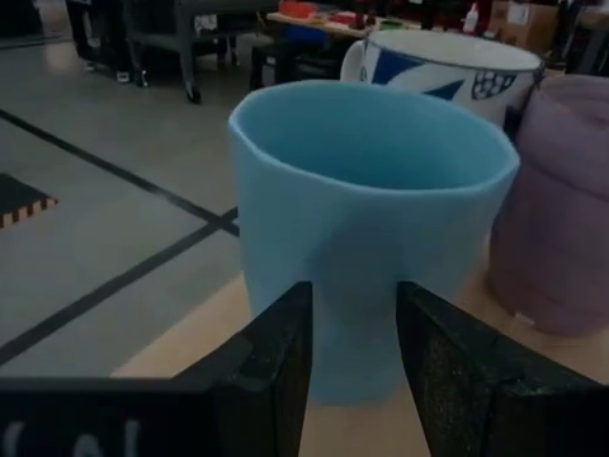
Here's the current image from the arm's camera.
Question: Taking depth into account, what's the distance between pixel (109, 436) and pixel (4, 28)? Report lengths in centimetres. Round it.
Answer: 547 centimetres

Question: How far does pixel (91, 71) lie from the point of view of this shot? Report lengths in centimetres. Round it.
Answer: 370 centimetres

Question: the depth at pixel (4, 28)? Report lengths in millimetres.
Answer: 4186 millimetres

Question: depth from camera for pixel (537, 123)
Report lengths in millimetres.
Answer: 163 millimetres

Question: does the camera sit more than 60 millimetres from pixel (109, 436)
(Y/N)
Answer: N

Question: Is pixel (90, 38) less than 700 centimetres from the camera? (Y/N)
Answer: Y

